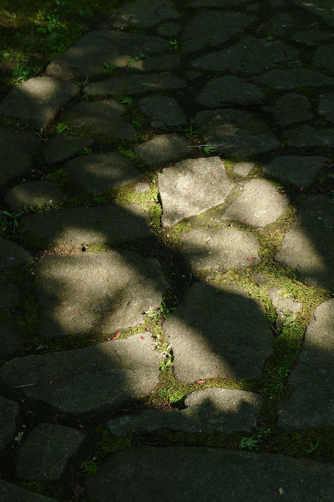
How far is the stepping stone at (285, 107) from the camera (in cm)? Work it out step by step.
Edge pixels: (263, 110), (306, 97)
Real span ≈ 32.3 cm
Span in the image = √((306 - 263)² + (110 - 97)²) = 45 px
Focal length ≈ 410 px
Depth = focal length × real span / span in the image = 410 × 32.3 / 45 = 294.3 cm
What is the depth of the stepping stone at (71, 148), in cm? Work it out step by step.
Edge pixels: (44, 153), (93, 140)
Real span ≈ 35.9 cm
Span in the image = √((93 - 44)² + (153 - 140)²) = 51 px
Depth = focal length × real span / span in the image = 410 × 35.9 / 51 = 288.6 cm
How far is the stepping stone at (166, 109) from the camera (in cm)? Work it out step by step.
Edge pixels: (138, 102), (187, 122)
Real span ≈ 40.7 cm
Span in the image = √((187 - 138)² + (122 - 102)²) = 53 px
Depth = focal length × real span / span in the image = 410 × 40.7 / 53 = 314.8 cm
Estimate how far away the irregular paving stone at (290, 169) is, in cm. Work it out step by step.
Edge pixels: (262, 167), (319, 168)
Real span ≈ 35.1 cm
Span in the image = √((319 - 262)² + (168 - 167)²) = 57 px
Depth = focal length × real span / span in the image = 410 × 35.1 / 57 = 252.5 cm
